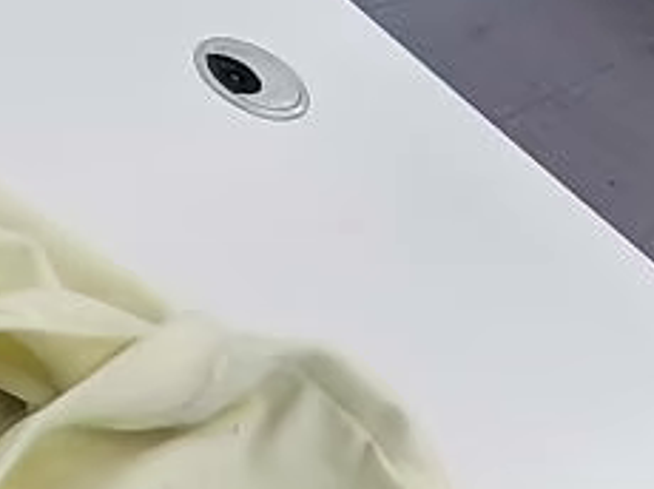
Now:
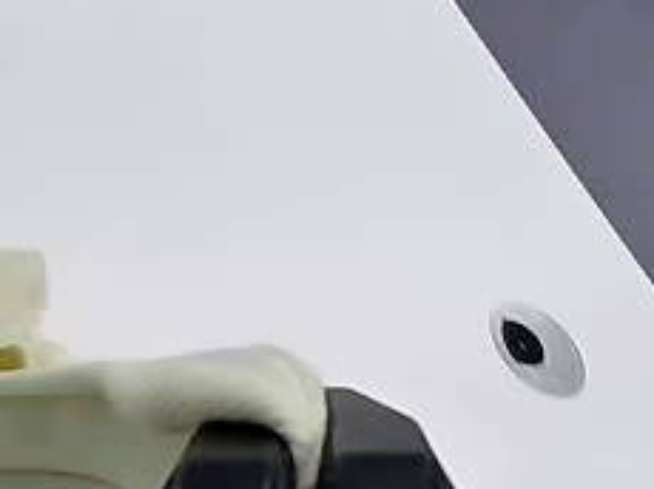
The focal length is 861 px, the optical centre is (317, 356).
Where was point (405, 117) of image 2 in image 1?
out of view
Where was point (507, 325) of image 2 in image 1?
[213, 58]
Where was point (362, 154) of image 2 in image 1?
out of view
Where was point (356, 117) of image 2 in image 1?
out of view
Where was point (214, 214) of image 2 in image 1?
out of view
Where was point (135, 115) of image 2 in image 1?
out of view
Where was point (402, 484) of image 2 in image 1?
on the gripper
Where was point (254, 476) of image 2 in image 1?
on the gripper
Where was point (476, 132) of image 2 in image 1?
out of view
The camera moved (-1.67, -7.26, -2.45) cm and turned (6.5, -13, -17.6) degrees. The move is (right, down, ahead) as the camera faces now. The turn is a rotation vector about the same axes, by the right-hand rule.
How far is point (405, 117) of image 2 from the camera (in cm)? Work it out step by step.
Match in image 1: out of view, so can't triangulate
Estimated depth ~ 51.3 cm
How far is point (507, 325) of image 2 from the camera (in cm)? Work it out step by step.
Match in image 1: (213, 58)
Lens distortion: small
Corrected for the turn = (213, 58) rotated by (-6.5, 13, 17.6) degrees = (485, 173)
Parallax in y = 173 - 325 = -152 px
Pixels from centre = 173 - 356 = -183 px
Depth = (focal length * move down - pixels from centre * move ahead) / parallax = (861 * (-7.26) - (-183) * (-2.45)) / (-152) = (-6250.86 - 448.35) / (-152) = -6699.21 / (-152) = 44.1 cm
